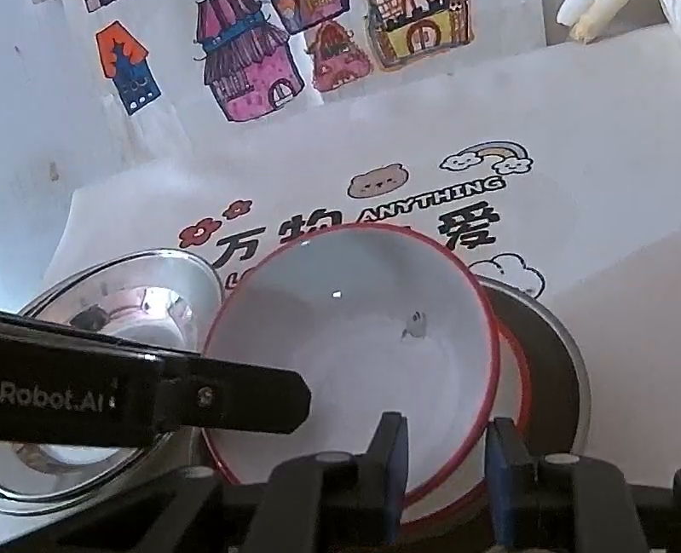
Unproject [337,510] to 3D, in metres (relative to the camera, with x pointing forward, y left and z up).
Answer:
(0.090, 0.001, -0.035)

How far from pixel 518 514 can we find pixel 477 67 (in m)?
0.431

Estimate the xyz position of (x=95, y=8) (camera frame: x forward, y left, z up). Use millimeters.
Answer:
(454, 207, 213)

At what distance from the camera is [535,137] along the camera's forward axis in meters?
0.371

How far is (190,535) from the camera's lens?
0.075m

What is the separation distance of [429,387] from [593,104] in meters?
0.295

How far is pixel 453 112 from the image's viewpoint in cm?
42.6

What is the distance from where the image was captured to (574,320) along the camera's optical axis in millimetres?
251

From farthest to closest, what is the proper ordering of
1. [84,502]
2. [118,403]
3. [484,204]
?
[484,204] → [84,502] → [118,403]

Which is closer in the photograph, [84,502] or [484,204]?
[84,502]

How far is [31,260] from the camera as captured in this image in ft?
2.001

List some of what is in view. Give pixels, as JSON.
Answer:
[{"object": "steel plate", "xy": [556, 370]}]

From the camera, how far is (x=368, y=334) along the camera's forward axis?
0.590ft

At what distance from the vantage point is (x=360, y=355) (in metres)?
0.178

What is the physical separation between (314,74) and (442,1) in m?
0.118

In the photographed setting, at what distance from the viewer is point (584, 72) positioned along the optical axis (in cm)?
41.4

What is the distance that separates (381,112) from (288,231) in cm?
13.6

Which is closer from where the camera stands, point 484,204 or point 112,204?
point 484,204
